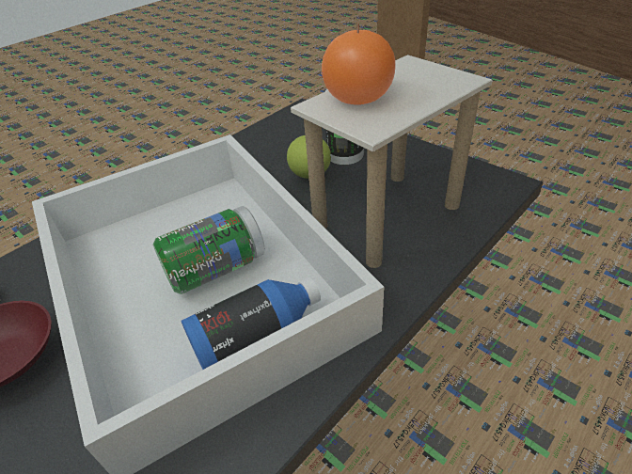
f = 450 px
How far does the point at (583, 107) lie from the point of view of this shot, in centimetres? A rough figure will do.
250
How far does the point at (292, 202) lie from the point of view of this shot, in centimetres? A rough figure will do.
58
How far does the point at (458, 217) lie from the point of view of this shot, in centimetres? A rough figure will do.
66
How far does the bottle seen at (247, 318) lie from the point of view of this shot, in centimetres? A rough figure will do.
46
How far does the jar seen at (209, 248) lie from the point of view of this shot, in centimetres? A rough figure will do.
54
